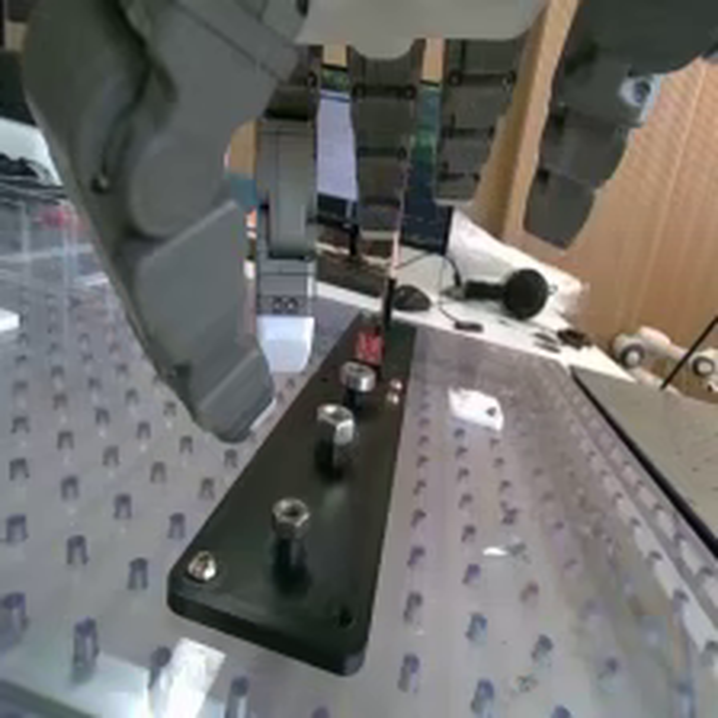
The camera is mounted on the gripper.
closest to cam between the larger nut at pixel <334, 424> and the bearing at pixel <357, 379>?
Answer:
The larger nut
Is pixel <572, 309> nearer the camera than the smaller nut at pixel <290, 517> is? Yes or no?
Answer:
No
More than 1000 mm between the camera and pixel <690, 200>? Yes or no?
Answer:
Yes
